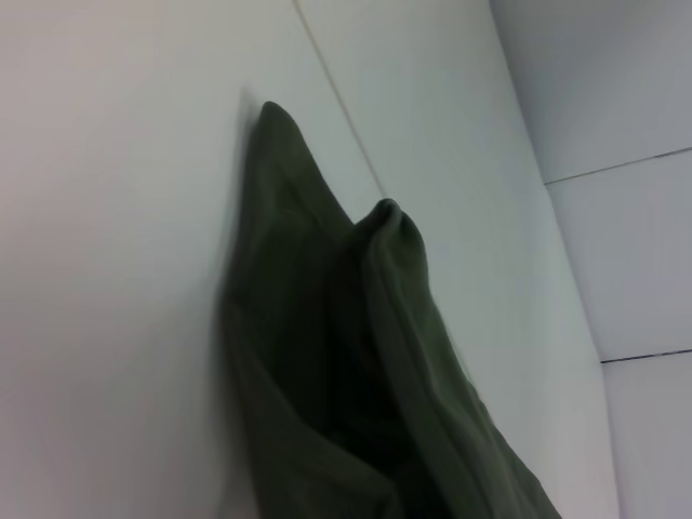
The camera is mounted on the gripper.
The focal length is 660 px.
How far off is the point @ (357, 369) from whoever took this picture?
23.5 cm

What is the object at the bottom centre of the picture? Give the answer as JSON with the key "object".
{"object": "dark green piece of fabric, possibly a garment"}

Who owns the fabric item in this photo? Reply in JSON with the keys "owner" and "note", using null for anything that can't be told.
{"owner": null, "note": "The photo doesn't show who owns it."}

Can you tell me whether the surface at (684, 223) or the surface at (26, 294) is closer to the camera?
the surface at (26, 294)

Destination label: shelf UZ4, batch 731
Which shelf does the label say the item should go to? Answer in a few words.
Shelf UZ4

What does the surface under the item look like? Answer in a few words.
A plain, smooth white surface

